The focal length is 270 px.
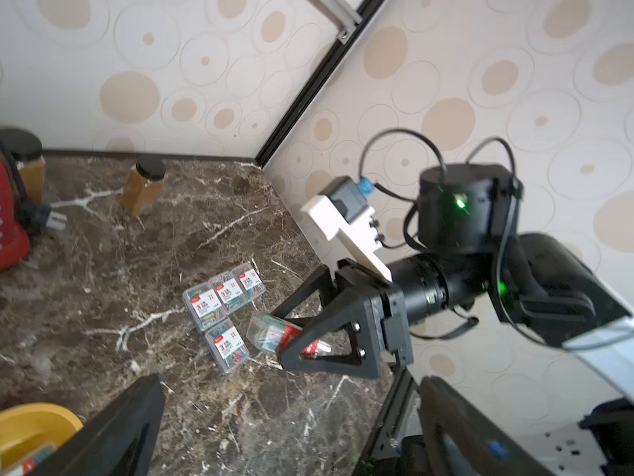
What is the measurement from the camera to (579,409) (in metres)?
0.615

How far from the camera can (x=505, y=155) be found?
0.591 m

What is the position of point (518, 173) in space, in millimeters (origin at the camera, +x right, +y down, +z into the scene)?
(405, -122, 588)

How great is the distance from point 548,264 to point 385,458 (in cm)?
45.7

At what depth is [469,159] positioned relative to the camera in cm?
61.6

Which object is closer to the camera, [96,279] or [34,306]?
[34,306]

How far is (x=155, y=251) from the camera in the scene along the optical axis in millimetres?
446

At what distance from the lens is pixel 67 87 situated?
390 mm

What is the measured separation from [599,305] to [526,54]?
51.4cm

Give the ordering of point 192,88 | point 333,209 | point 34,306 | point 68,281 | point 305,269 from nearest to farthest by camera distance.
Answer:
1. point 333,209
2. point 34,306
3. point 68,281
4. point 192,88
5. point 305,269

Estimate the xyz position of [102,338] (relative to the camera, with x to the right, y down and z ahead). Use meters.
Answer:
(-0.290, 0.128, 0.331)

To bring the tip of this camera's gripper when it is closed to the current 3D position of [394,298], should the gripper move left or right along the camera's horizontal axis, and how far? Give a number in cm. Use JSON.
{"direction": "right", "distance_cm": 6.7}

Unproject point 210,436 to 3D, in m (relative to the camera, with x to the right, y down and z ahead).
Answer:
(-0.151, 0.263, 0.362)

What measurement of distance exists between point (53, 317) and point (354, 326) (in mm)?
378

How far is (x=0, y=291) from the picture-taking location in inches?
11.13

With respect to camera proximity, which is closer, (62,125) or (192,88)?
(62,125)

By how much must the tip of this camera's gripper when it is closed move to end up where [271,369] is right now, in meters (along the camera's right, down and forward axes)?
(-0.076, 0.177, 0.392)

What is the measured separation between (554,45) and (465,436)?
705 mm

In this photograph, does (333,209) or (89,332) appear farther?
(89,332)

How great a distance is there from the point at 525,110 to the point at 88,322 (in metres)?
0.823

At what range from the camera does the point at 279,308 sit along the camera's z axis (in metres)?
0.262

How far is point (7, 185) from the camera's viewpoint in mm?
234

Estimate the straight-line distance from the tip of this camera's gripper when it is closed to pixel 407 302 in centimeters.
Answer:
17.1

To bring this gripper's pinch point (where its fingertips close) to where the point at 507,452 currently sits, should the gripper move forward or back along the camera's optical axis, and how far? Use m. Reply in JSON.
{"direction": "back", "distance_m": 0.028}

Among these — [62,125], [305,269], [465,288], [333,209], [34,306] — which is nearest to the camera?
[333,209]

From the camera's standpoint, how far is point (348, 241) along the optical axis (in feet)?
0.748

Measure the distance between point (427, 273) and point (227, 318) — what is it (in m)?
0.345
